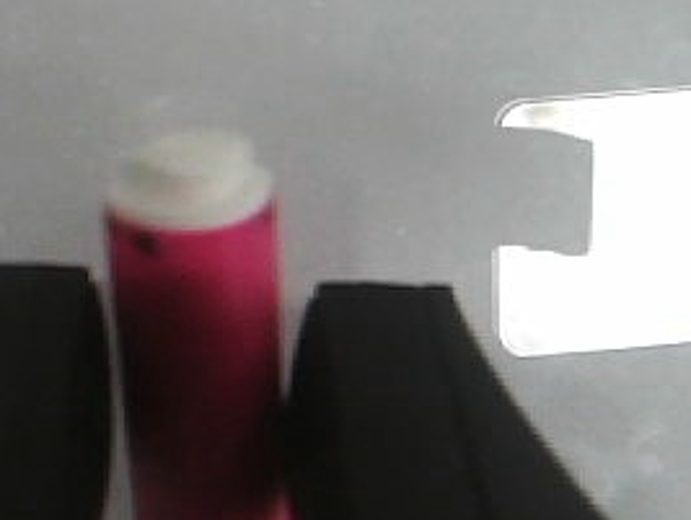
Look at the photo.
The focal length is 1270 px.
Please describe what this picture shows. The picture shows a pink cylindrical object with a whitish top, resembling a marker, between two black gripper fingers, with a grey surface behind it and a bright white shape with a notch to the right.
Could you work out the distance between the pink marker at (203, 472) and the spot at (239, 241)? 0.9 in.
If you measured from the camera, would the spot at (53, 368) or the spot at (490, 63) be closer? The spot at (53, 368).
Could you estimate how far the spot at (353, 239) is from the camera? 5.0 in.
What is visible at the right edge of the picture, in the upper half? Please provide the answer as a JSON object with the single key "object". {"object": "bright white shape with rounded corners and a notch in its left side"}
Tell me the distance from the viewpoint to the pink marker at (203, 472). 4.4 in.
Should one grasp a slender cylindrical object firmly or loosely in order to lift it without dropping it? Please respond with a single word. Firmly
